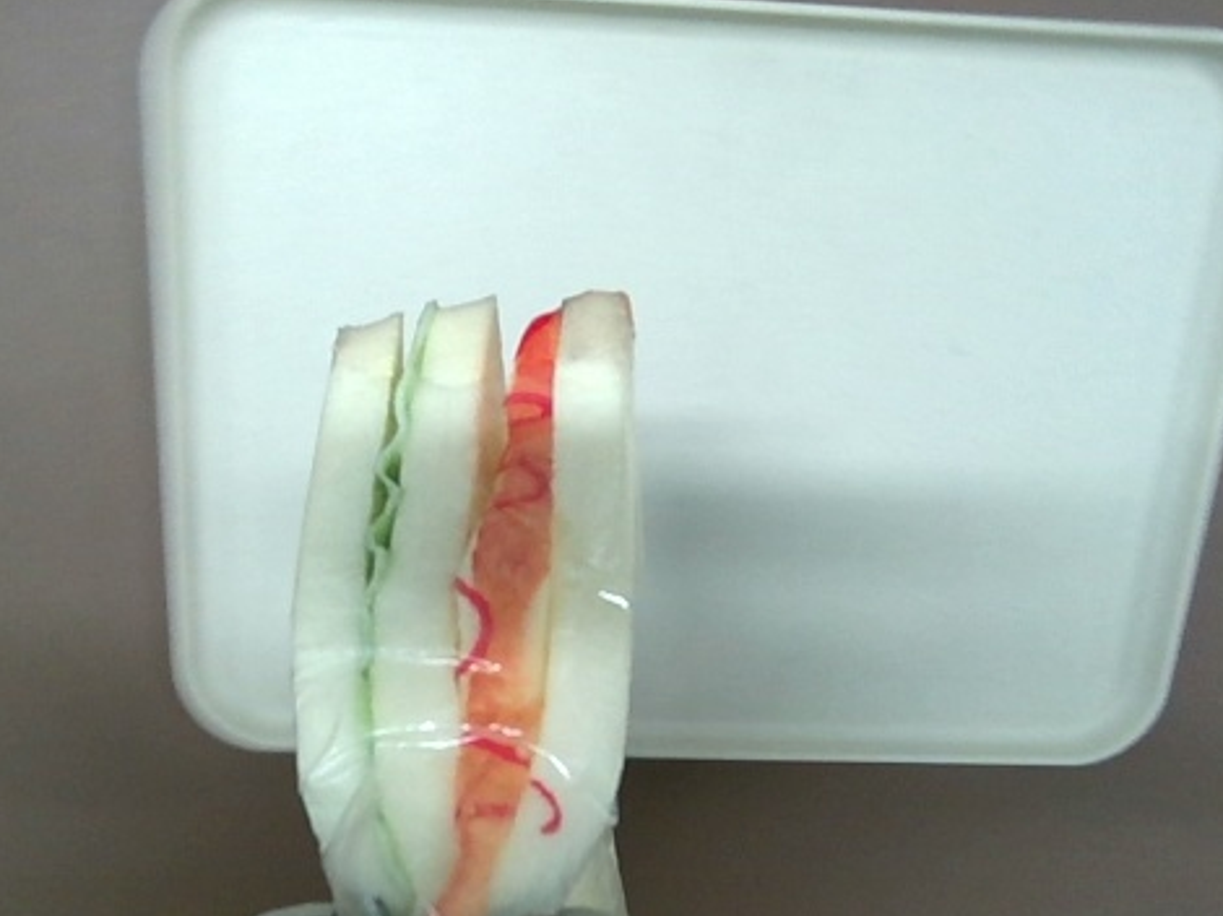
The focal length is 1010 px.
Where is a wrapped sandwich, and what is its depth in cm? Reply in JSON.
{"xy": [467, 654], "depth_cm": 12.5}
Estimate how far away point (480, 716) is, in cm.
12.1
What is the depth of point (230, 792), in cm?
39.7
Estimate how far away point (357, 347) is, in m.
0.158
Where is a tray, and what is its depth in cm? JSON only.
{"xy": [922, 370], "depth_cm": 36.2}
